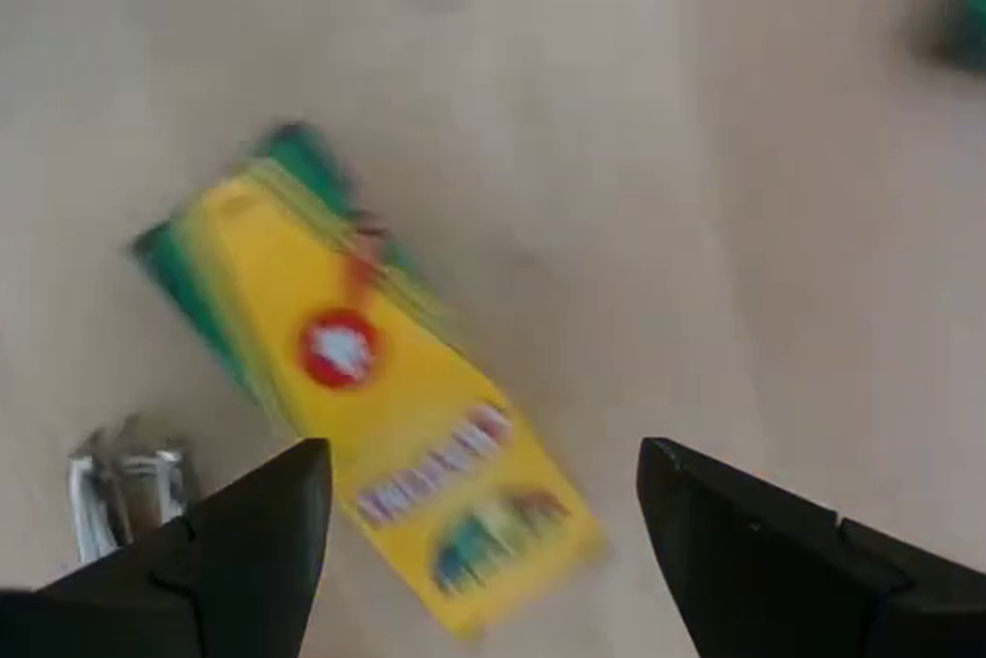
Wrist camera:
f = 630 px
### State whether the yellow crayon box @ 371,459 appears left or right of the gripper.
Left.

